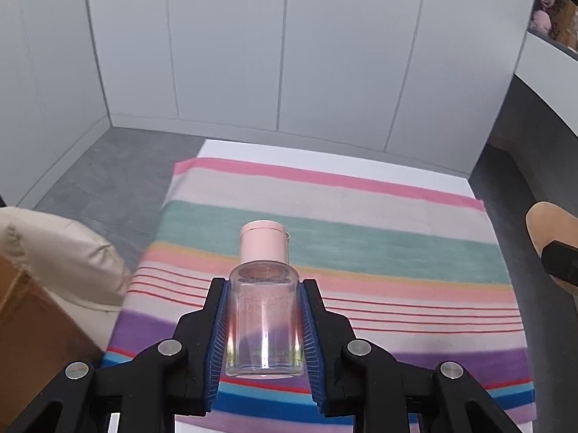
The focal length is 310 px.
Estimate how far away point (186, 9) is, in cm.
99.7
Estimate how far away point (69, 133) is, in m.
1.199
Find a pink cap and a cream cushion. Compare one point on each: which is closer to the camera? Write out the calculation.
Pink cap: at (264, 243), depth ≈ 11.8 cm
Cream cushion: at (50, 242), depth ≈ 32.9 cm
Comparison: 11.8 < 32.9
Closer: pink cap
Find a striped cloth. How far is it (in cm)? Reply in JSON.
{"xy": [364, 242], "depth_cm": 42.3}
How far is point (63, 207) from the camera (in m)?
1.075
